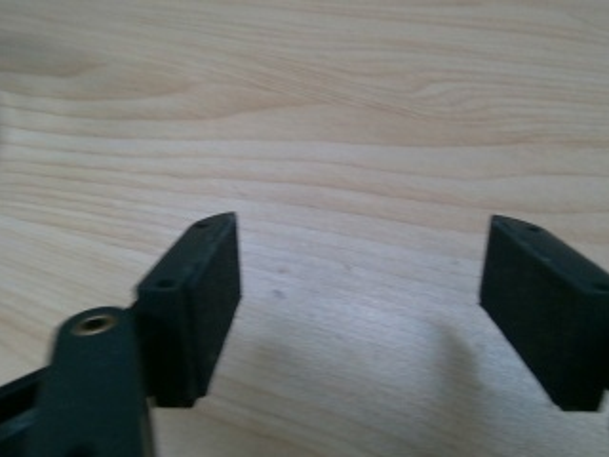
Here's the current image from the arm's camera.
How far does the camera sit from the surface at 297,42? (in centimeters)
19.9 cm
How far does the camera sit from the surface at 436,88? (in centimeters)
17.4 cm
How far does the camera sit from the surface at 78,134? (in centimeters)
17.1 cm
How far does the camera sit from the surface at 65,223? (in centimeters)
14.5 cm
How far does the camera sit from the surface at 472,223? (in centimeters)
13.5 cm
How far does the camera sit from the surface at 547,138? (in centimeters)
15.5 cm
